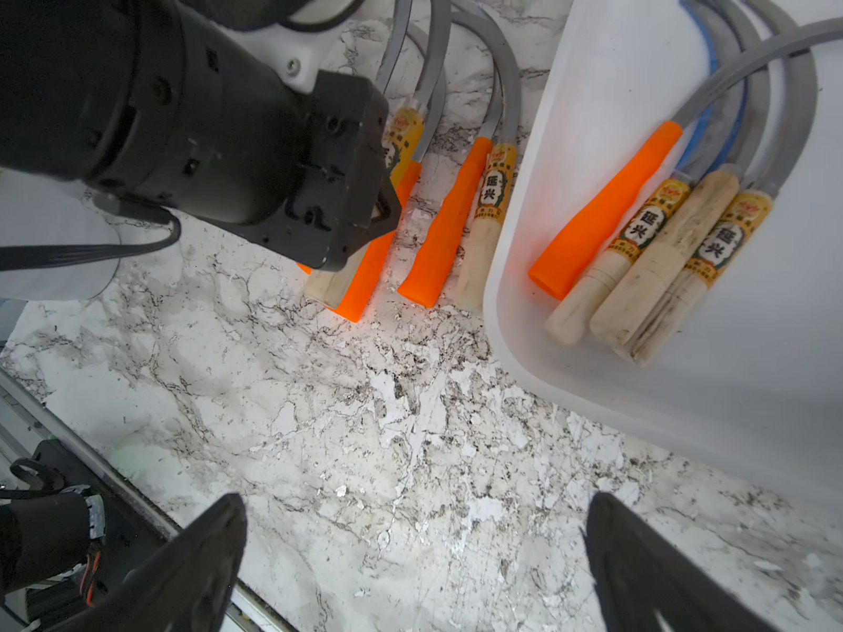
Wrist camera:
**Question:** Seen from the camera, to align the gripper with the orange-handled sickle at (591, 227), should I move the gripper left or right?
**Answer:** Right.

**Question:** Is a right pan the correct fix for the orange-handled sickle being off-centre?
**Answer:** Yes.

